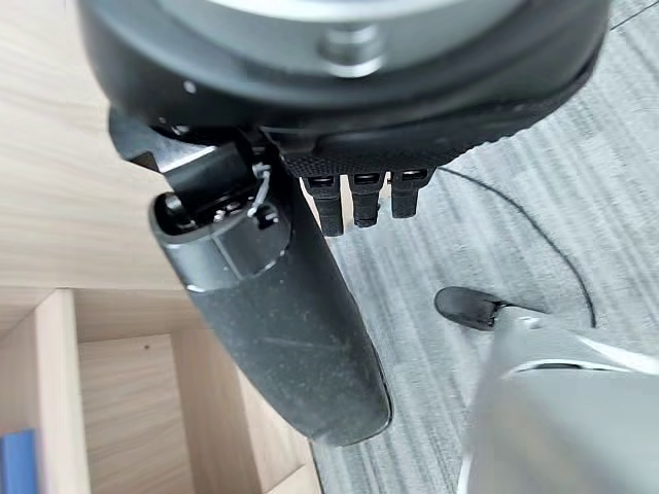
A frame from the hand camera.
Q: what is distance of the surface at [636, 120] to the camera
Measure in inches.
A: 20
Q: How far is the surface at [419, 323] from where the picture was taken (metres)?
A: 0.62
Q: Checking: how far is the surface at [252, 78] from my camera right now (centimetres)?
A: 5
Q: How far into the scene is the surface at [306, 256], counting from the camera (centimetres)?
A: 7
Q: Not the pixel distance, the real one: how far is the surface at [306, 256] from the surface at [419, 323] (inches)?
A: 23
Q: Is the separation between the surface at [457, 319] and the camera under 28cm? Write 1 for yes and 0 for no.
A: 0
